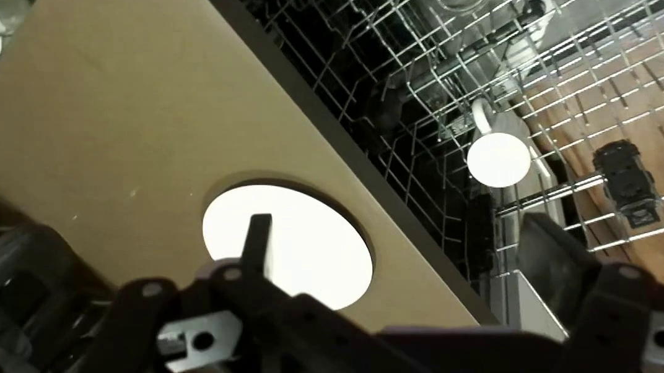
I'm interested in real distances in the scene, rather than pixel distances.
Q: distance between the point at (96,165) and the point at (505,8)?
~56.9 centimeters.
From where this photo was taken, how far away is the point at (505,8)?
~63.2 centimeters.
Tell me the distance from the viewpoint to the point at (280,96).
~40.2 centimeters.
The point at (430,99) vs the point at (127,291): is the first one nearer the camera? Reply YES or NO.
NO.
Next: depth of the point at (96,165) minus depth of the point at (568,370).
~45.2 centimeters.
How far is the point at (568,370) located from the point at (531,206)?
~74.5 centimeters.
